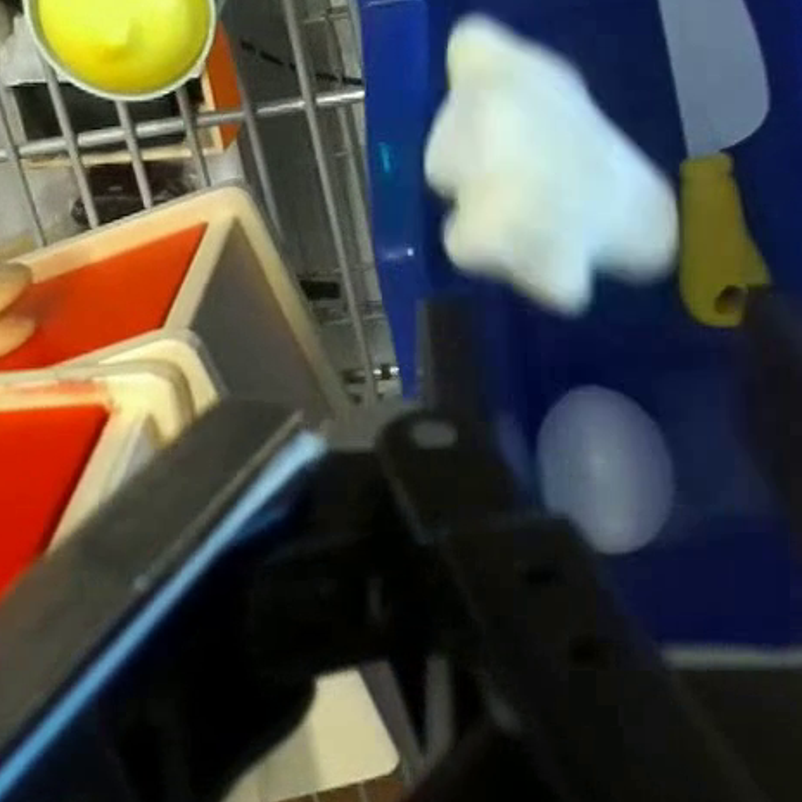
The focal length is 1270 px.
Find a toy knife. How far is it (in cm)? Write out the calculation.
Pixel: (716, 85)
Edge pixels: (680, 114), (766, 105)
Span in pixels = √((766 − 680)² + (114 − 105)²) = 86 px
Physical span ≈ 2.5 cm
Distance = focal length × physical span / span in pixels = 1270 × 2.5 / 86 = 36.9 cm
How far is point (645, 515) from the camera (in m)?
0.39
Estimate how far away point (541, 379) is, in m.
0.40
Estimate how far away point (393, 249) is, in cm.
27.2
